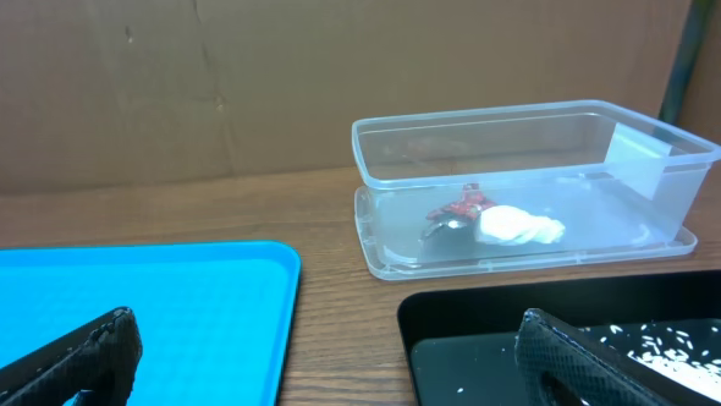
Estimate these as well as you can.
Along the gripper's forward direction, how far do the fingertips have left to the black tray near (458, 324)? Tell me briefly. Approximately 6.5in.
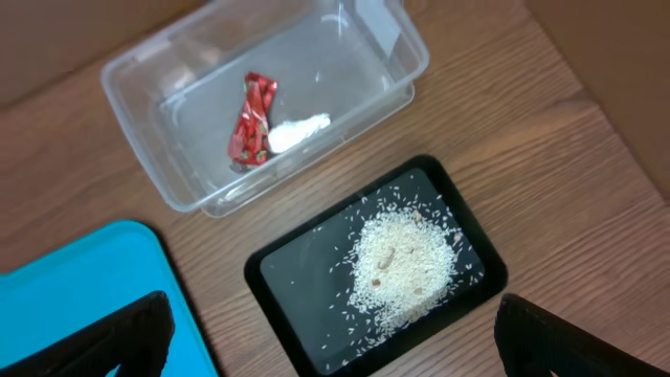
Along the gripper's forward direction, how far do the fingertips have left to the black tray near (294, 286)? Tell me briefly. Approximately 10.6in.
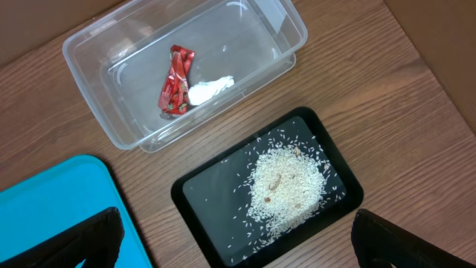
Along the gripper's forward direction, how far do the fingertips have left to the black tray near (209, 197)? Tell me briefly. Approximately 10.4in.
